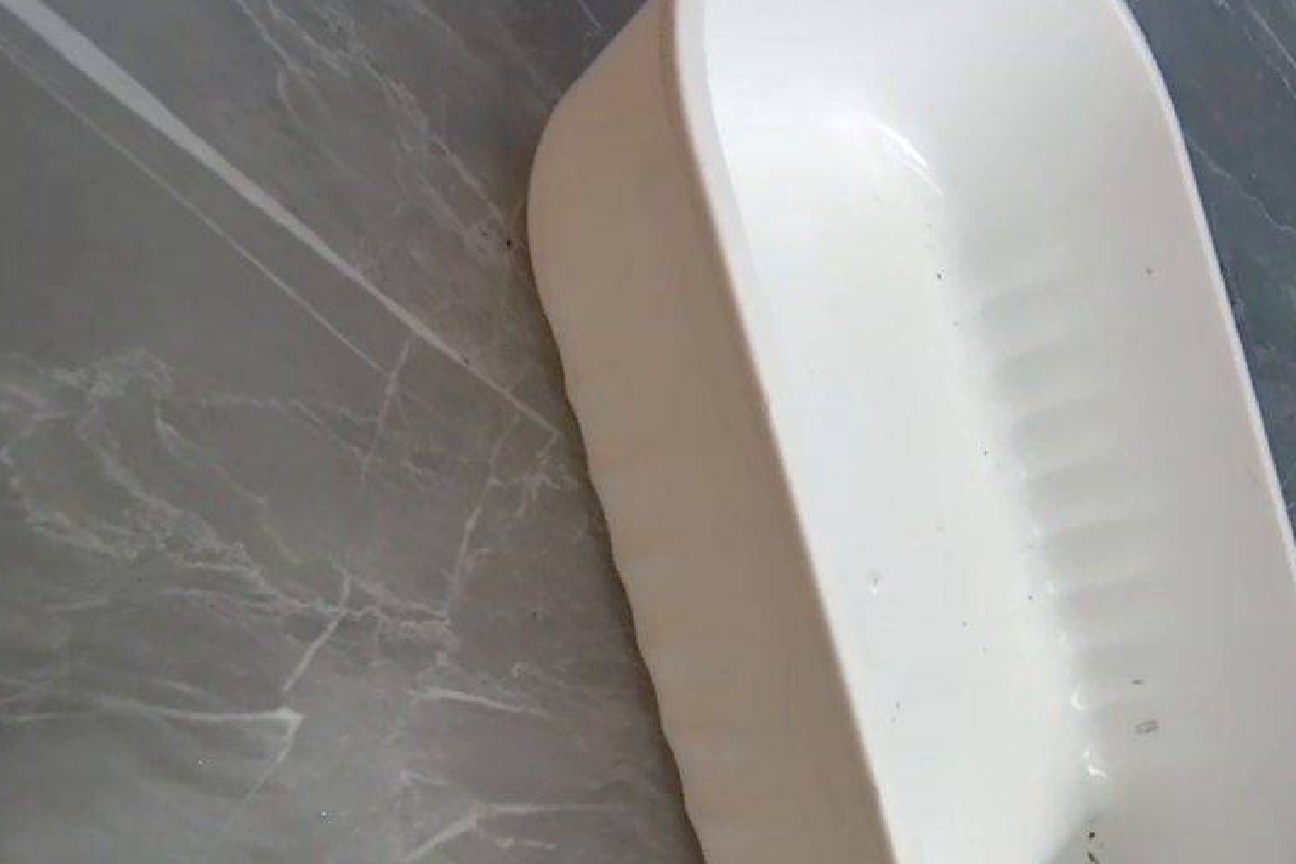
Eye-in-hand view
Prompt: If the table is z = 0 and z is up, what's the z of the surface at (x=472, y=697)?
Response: 0.000 m

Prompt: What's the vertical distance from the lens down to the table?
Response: 0.181 m

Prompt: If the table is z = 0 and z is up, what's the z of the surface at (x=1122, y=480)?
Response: 0.030 m

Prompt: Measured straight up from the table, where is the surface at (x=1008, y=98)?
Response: 0.034 m

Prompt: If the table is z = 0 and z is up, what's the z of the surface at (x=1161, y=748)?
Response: 0.019 m

